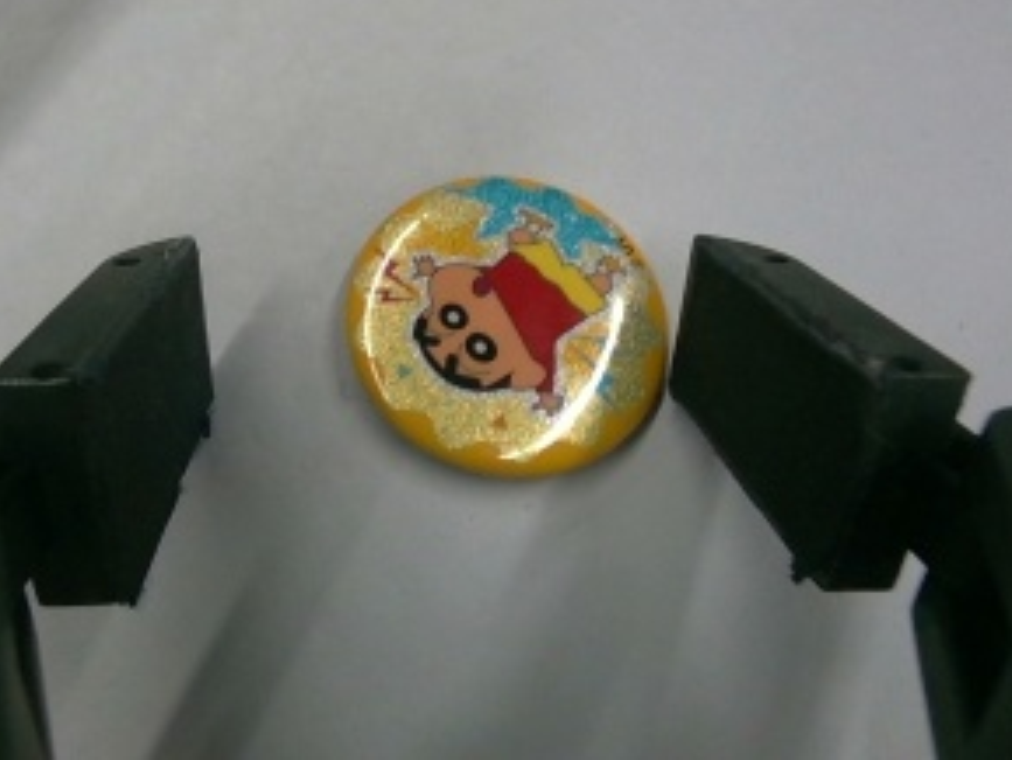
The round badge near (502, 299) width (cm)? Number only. 4.1
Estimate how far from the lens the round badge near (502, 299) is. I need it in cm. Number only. 10.0
